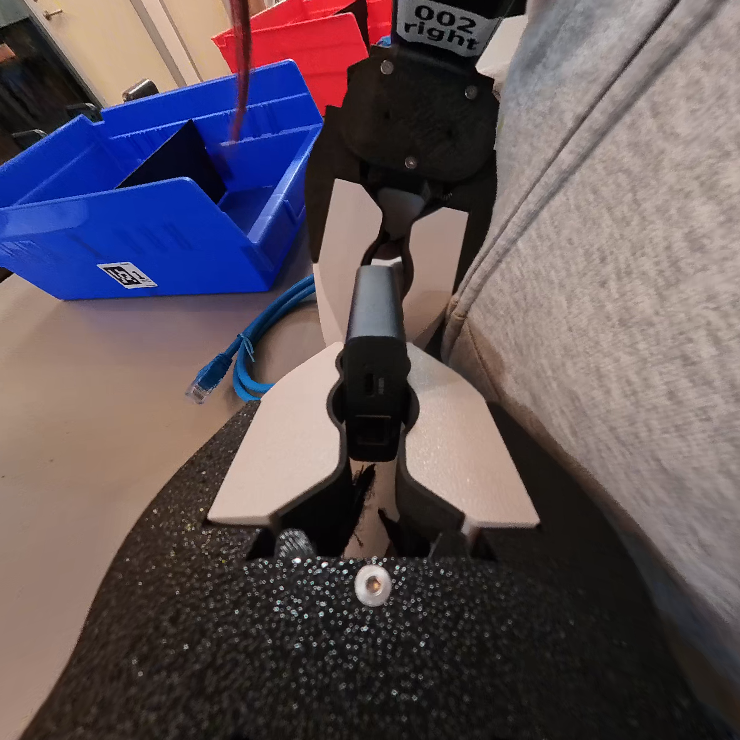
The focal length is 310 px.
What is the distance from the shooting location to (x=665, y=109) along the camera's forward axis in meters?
0.07

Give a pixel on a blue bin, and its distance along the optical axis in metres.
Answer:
(160,224), 0.216 metres

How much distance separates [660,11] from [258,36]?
561mm

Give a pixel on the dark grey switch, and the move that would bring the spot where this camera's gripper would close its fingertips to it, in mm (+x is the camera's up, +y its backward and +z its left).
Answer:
(374, 352), offset (-4, 55, -1)

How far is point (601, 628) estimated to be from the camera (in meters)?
0.05

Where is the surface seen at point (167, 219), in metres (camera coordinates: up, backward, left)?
(0.102, -0.211, 0.138)

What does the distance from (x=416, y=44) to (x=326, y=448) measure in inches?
6.97

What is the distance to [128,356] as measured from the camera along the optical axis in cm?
26.6

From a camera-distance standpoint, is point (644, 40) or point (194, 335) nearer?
point (644, 40)

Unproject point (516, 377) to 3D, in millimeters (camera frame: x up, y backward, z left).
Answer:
(-3, -115, -54)

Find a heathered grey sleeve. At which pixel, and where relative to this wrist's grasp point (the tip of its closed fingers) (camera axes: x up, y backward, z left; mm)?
(600, 240), offset (24, 64, -59)

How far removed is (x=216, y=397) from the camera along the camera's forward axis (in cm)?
22.0

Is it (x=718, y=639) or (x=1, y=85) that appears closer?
(x=718, y=639)

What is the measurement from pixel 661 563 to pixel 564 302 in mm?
68

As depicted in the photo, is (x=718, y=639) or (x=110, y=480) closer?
(x=718, y=639)

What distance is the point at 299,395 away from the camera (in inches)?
3.76

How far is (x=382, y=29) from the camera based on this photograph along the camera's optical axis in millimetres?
516

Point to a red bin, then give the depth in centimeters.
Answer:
(296,48), 41.1 centimeters

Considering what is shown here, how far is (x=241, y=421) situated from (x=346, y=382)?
0.103 feet

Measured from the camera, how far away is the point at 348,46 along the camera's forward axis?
1.240 feet

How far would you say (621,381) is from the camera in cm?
7.1

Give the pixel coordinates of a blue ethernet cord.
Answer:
(248, 360)
